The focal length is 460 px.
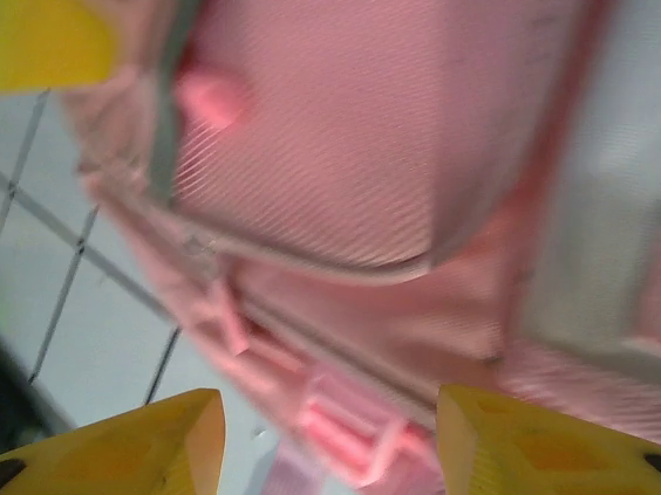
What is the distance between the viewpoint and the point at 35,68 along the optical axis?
0.100m

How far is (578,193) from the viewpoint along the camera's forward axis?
102mm

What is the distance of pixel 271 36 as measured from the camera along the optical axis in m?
0.135

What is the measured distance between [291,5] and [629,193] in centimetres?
10.0

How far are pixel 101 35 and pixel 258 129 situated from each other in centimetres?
4.7

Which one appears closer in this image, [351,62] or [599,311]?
[599,311]

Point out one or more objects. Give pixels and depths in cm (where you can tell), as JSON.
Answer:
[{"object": "pink buckle", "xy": [354, 424]}, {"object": "bag", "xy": [331, 108], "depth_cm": 12.7}]

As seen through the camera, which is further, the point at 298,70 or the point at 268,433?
the point at 268,433

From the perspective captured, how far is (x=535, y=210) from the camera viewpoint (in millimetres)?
109

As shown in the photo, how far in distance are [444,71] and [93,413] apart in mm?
271

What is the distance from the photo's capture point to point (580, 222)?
101mm

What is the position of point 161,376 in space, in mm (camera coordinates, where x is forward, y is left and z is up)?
(247, 91, -69)

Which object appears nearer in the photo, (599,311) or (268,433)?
(599,311)

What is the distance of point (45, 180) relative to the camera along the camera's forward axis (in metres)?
0.315

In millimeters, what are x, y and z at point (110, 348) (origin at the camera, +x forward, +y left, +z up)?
(268, 129, -59)

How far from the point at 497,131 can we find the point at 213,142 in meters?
0.084

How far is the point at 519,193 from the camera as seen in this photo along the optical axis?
110mm

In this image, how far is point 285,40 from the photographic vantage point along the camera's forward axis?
0.133 m
